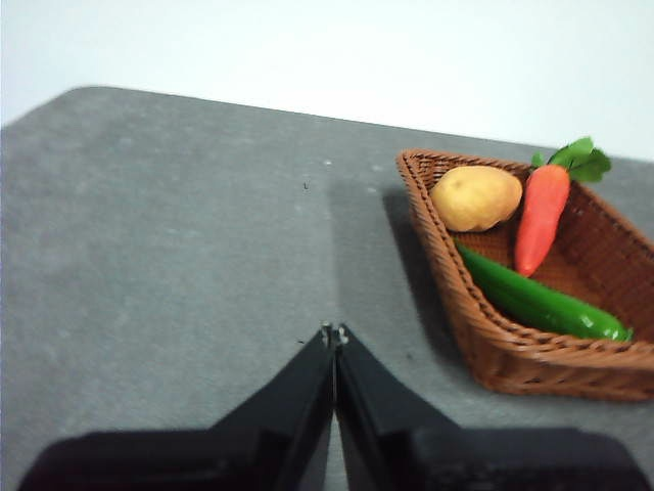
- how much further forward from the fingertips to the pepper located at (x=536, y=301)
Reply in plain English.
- 7 inches ahead.
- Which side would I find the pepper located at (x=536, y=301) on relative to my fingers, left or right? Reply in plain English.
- For the pepper located at (x=536, y=301), it's right.
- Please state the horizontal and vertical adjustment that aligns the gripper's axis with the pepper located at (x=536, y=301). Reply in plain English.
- Move 6 inches right and 3 inches down.
